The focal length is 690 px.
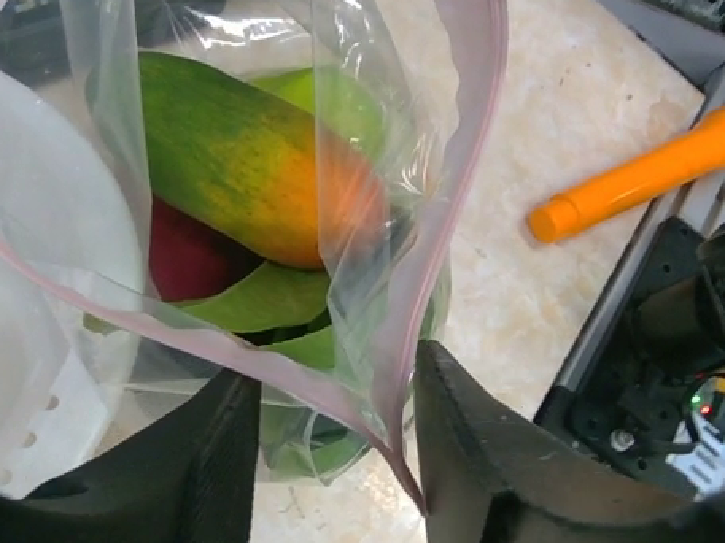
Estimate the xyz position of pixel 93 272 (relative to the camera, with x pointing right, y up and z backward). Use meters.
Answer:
(-0.087, 0.000, -0.218)

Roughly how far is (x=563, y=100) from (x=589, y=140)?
3.7 cm

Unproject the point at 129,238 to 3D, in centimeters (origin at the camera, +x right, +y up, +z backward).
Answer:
(-7.5, 1.1, -21.9)

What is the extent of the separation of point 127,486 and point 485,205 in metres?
0.417

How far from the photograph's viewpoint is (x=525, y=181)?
490 millimetres

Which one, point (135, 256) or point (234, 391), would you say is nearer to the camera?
point (234, 391)

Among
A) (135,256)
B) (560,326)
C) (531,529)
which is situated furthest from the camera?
(560,326)

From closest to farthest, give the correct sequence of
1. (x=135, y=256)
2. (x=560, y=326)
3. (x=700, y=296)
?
1. (x=135, y=256)
2. (x=700, y=296)
3. (x=560, y=326)

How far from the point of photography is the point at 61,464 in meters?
0.190

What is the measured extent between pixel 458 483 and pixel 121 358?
146mm

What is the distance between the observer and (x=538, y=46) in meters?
0.544

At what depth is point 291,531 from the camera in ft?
1.152

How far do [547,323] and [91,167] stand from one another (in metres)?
0.319

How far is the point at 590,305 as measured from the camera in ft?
1.548

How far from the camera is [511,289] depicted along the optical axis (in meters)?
0.453

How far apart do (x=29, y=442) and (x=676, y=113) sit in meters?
0.552

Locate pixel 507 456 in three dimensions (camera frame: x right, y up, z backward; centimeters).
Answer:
(1.8, -2.3, -8.6)

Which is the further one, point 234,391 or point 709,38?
point 709,38

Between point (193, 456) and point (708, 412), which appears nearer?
point (193, 456)

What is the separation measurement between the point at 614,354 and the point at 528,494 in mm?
410

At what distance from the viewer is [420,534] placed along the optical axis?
1.232 ft

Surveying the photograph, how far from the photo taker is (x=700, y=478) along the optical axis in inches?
17.69

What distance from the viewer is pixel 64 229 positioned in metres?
0.223
